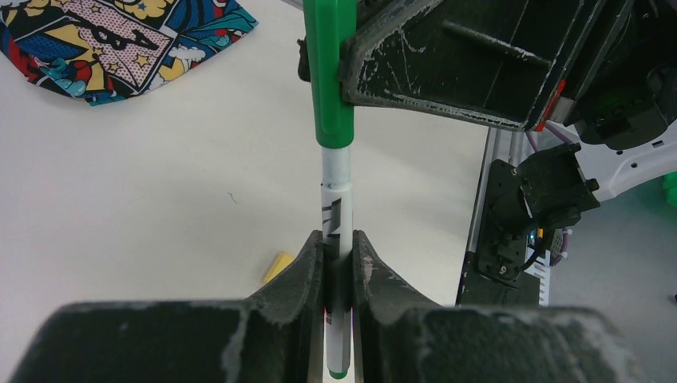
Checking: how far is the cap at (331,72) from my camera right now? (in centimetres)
8.2 centimetres
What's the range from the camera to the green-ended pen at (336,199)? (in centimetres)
10.4 centimetres
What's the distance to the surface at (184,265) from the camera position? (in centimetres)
36.8 centimetres
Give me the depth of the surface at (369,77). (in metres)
0.084 metres
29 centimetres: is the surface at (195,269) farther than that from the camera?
yes
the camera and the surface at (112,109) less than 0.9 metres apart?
yes
